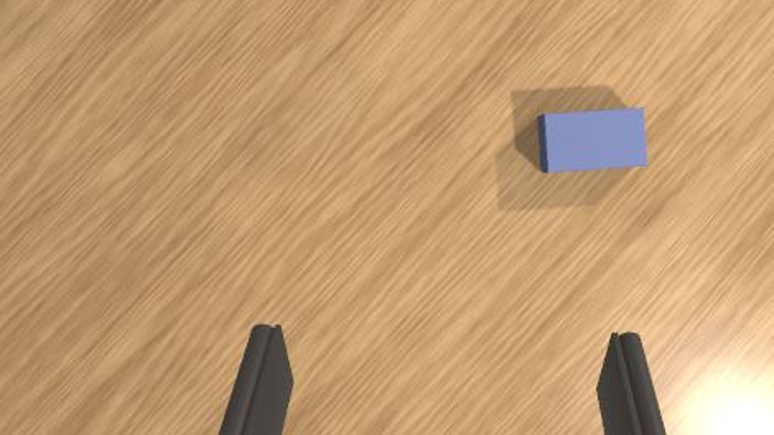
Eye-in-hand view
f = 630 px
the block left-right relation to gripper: right
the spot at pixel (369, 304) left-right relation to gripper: left
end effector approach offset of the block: 16.6 cm
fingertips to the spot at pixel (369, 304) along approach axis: 12.7 cm
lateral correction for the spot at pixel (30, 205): left
